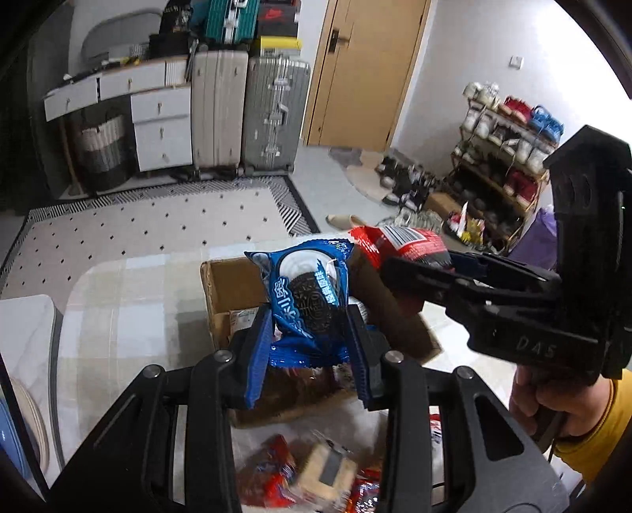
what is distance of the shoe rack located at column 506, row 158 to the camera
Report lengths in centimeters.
About 132.8 centimeters.

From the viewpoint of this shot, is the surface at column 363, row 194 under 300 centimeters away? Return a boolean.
true

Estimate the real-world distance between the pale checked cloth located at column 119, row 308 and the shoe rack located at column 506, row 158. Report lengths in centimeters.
Around 224.0 centimeters.

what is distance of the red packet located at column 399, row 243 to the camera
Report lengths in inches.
Depth: 6.4 inches.

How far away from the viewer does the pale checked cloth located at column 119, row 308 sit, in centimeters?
29.6 centimeters or so.

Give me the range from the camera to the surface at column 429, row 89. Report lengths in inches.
80.9 inches or so.

